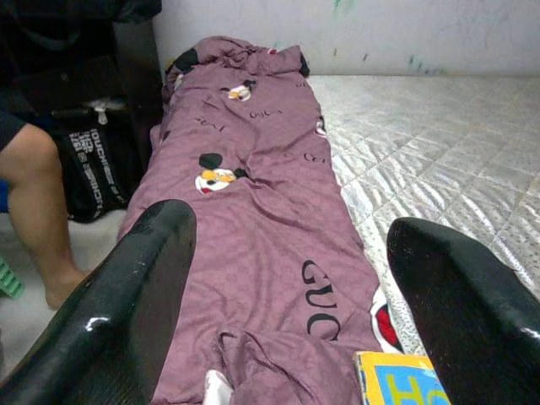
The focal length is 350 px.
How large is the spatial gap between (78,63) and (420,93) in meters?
1.081

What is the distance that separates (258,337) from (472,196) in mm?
562

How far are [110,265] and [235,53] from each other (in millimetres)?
1274

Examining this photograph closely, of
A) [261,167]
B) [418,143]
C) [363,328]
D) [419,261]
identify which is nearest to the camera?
[419,261]

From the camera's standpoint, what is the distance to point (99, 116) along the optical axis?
3.444 feet

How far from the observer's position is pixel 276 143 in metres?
0.808

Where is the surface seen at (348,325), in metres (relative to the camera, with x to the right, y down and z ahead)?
(0.096, 0.158, 0.434)

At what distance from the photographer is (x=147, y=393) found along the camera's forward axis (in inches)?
2.75

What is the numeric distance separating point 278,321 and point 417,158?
1.902 feet

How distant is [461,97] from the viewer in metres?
1.172

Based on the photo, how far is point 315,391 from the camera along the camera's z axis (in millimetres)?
336

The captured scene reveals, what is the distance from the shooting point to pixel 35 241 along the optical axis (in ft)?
2.700

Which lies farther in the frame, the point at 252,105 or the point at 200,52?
the point at 200,52

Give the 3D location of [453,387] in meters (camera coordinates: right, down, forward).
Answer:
(0.038, 0.039, 0.071)

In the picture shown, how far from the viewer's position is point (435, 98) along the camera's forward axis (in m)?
1.159

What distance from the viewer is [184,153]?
79.3 cm

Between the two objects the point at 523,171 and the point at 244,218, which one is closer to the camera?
the point at 244,218

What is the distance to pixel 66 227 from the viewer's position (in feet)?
2.850

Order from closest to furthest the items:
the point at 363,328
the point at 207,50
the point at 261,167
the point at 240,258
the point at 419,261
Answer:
the point at 419,261
the point at 363,328
the point at 240,258
the point at 261,167
the point at 207,50

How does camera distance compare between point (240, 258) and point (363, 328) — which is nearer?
point (363, 328)

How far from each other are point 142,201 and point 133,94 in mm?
544

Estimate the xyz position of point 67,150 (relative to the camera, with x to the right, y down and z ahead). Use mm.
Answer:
(-642, -158, 1075)

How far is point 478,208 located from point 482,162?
0.672 ft
